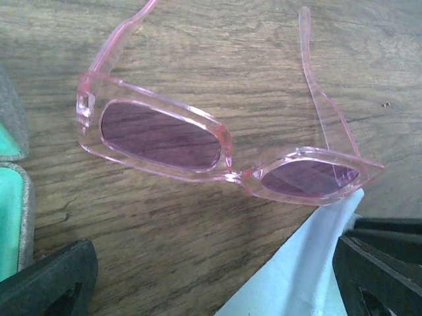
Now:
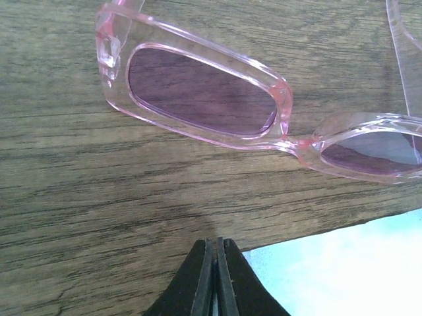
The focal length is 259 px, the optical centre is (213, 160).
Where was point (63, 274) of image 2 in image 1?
[66, 190]
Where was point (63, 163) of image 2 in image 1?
[57, 113]
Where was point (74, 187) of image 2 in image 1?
[68, 129]
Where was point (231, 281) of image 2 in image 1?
on the gripper
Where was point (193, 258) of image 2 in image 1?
on the gripper
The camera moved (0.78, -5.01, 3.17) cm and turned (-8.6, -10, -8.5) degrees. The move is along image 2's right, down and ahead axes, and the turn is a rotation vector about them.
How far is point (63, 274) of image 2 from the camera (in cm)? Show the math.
In image 1: (66, 190)
Lens distortion: small
Corrected for the turn = (66, 190) rotated by (8.6, 10, 8.5) degrees = (121, 133)
Parallax in y = 133 - 274 = -141 px
Pixels from centre = 133 - 160 = -27 px
Depth = (focal length * move down - pixels from centre * move ahead) / parallax = (259 * (-5.01) - (-27) * 3.17) / (-141) = (-1297.59 - (-85.59)) / (-141) = -1212 / (-141) = 8.6 cm
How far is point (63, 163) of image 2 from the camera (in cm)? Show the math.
In image 1: (57, 113)
Lens distortion: small
Corrected for the turn = (57, 113) rotated by (8.6, 10, 8.5) degrees = (119, 58)
Parallax in y = 58 - 163 = -105 px
Pixels from centre = 58 - 160 = -102 px
Depth = (focal length * move down - pixels from centre * move ahead) / parallax = (259 * (-5.01) - (-102) * 3.17) / (-105) = (-1297.59 - (-323.34)) / (-105) = -974.25 / (-105) = 9.3 cm
